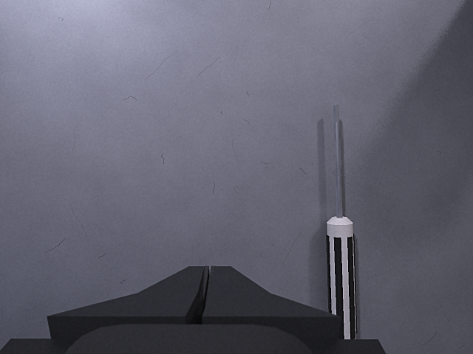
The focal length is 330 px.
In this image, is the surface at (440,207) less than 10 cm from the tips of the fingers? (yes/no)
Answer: no
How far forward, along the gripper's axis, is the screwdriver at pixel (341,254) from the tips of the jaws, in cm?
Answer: 5.6 cm
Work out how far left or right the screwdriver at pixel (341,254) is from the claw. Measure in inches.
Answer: right: 2.7 in
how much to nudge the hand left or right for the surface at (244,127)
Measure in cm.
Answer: right: 1.4 cm
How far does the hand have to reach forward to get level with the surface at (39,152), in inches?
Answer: 2.4 in
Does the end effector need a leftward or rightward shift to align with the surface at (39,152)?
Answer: left
